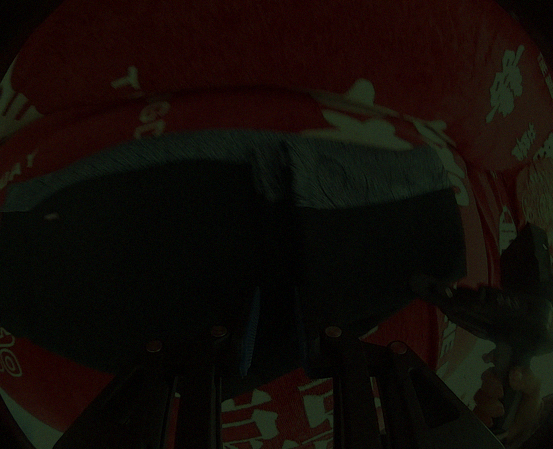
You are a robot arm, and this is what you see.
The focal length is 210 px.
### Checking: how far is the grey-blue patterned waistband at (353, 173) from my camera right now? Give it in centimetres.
About 16.4 cm from the camera.

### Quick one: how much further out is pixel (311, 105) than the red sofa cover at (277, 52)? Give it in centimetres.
Just about 8.5 cm.

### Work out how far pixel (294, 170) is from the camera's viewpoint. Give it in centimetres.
15.2 cm.

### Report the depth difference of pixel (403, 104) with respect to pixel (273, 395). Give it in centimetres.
Pixel (403, 104) sits 6.7 cm further back.

